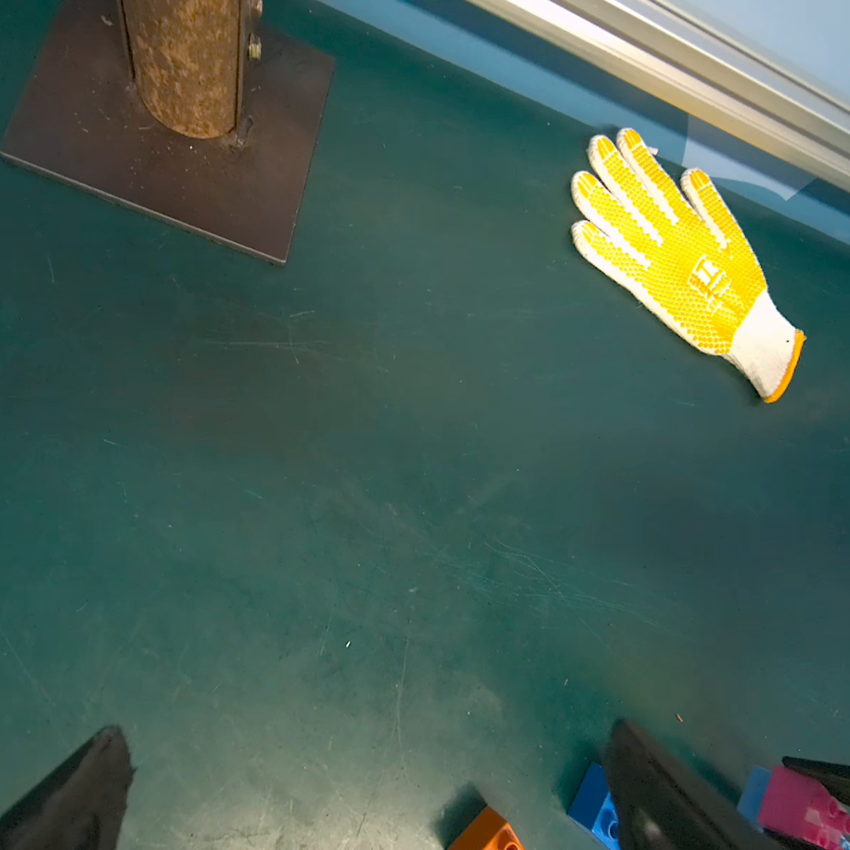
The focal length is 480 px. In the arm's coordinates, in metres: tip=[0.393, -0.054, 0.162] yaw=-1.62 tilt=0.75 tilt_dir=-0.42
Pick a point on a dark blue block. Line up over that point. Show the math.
Dark blue block: at (595, 807)
Going straight down, the gripper lands at: (273, 624)
Gap right in the image ≈ 0.172 m
Gap up in the image ≈ -0.093 m
Image right, in the arm's axes = (cos(yaw), sin(yaw)) = (cos(-1.62), sin(-1.62)) = (-0.049, -0.999)
Image up, in the arm's axes = (-sin(yaw), cos(yaw)) = (0.999, -0.049)
Move = gap right · image right + gap up · image up = 0.172 · (-0.049, -0.999) + (-0.093) · (0.999, -0.049) = (-0.101, -0.167) m
Target = tip + move = (0.393, -0.054) + (-0.101, -0.167) = (0.292, -0.221) m
Distance to move = √((-0.101)² + (-0.167)²) = 0.195 m
Lined up before the move (within 0.02 m)? 0.195 ≥ 0.02, so no
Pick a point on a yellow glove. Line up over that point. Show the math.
Yellow glove: at (666, 243)
Going straight down, the gripper lands at: (273, 624)
Gap right in the image ≈ 0.281 m
Gap up in the image ≈ 0.244 m
Image right, in the arm's axes = (cos(yaw), sin(yaw)) = (cos(-1.62), sin(-1.62)) = (-0.049, -0.999)
Image up, in the arm's axes = (-sin(yaw), cos(yaw)) = (0.999, -0.049)
Move = gap right · image right + gap up · image up = 0.281 · (-0.049, -0.999) + 0.244 · (0.999, -0.049) = (0.230, -0.293) m
Target = tip + move = (0.393, -0.054) + (0.230, -0.293) = (0.623, -0.347) m
Distance to move = √(0.230² + (-0.293)²) = 0.372 m
Lined up before the move (within 0.02 m)? 0.372 ≥ 0.02, so no
